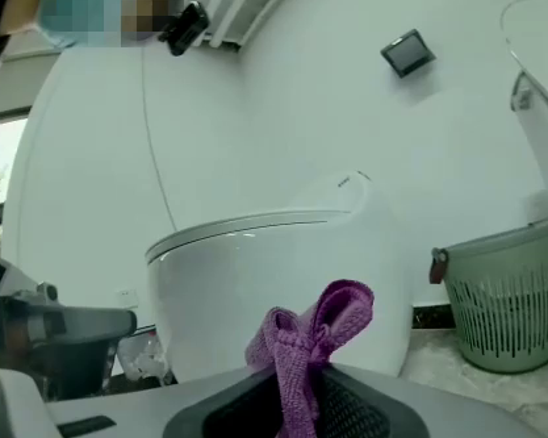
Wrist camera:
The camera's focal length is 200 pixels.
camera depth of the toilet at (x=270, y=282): 24.8 centimeters
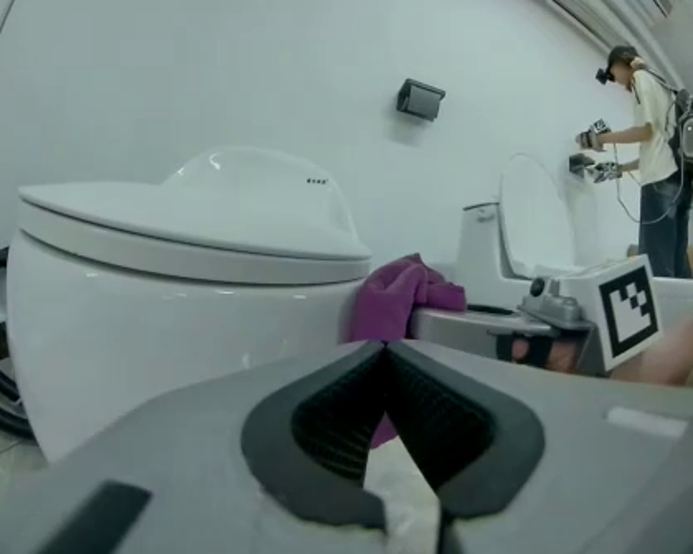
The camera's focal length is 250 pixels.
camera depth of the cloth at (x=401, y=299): 19.0 centimeters
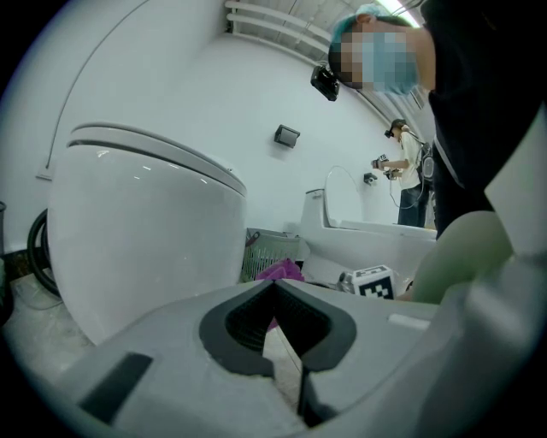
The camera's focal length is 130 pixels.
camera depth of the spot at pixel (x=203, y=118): 77.6 centimeters
